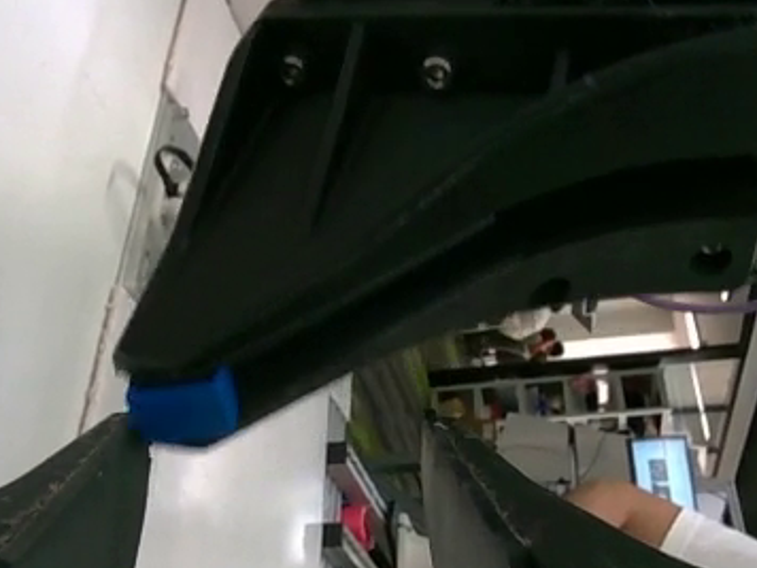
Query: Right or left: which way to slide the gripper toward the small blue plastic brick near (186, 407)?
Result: left
